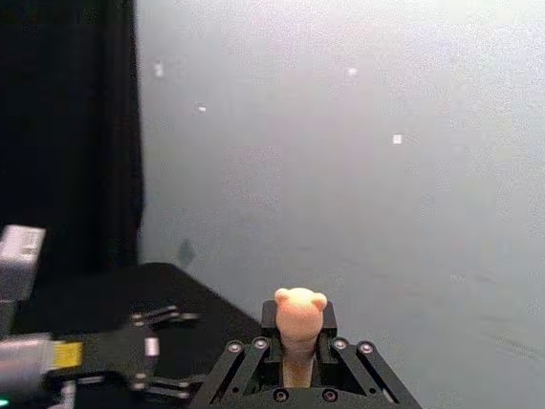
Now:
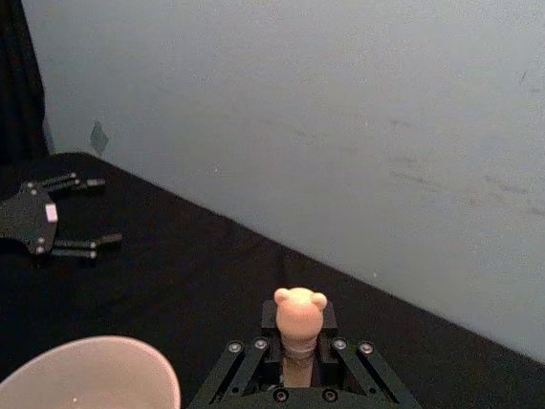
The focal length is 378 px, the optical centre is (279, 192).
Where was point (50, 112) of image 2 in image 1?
[146, 224]
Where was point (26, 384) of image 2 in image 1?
out of view
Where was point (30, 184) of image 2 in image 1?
[137, 316]
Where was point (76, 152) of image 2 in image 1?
[163, 262]
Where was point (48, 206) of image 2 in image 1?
[149, 340]
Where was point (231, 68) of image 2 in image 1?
[316, 208]
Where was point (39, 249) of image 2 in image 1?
[139, 385]
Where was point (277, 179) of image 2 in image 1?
[355, 317]
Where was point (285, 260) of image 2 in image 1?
out of view
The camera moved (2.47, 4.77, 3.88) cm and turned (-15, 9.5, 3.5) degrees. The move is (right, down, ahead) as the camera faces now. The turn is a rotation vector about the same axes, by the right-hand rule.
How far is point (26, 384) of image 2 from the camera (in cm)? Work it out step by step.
Match in image 1: out of view, so can't triangulate
Depth ≈ 27.6 cm
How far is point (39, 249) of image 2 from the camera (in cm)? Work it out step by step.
Match in image 1: (139, 385)
Lens distortion: small
With the camera's turn undone = (139, 385) rotated by (15, -9.5, -3.5) degrees = (89, 291)
Shift in x = 89 - 39 = 50 px
Pixels from centre = 89 - 279 = -190 px
Depth = (focal length · move right - pixels from centre · move ahead) / shift = (378 · 2.47 - (-190) · 3.88) / 50 = (933.66 - (-737.2)) / 50 = 1670.86 / 50 = 33.4 cm
